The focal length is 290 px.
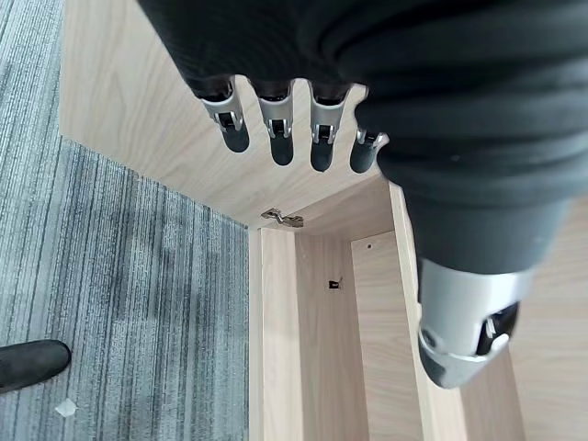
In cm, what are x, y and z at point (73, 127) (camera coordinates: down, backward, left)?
(-18.3, -49.4, 38.2)

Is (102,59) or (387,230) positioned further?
(387,230)

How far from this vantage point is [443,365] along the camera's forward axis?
0.089 meters

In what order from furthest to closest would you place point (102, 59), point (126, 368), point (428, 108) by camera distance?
point (126, 368) → point (102, 59) → point (428, 108)

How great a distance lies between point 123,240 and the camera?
1.887ft

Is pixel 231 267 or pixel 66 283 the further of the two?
pixel 231 267

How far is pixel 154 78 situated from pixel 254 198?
276mm

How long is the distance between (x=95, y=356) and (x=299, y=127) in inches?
20.50

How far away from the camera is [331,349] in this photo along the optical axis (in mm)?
767

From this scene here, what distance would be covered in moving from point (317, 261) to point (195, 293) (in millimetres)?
326

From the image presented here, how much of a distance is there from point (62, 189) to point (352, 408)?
0.817 m

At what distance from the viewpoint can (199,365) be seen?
62.5 cm

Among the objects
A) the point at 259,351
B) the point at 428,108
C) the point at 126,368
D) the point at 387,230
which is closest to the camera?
the point at 428,108

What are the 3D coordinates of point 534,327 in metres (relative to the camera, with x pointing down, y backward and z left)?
(0.179, -0.571, -0.454)

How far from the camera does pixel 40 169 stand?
514 millimetres

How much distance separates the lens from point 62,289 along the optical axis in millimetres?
502

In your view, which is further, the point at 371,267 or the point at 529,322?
the point at 371,267

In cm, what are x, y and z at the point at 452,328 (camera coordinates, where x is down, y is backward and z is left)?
(2.5, -8.0, -4.1)

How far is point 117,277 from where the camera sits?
21.95 inches

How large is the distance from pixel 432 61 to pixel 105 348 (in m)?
0.646

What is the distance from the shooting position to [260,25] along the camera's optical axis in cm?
6.4

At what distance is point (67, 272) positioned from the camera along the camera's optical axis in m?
0.511

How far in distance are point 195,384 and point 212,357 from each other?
0.059 metres
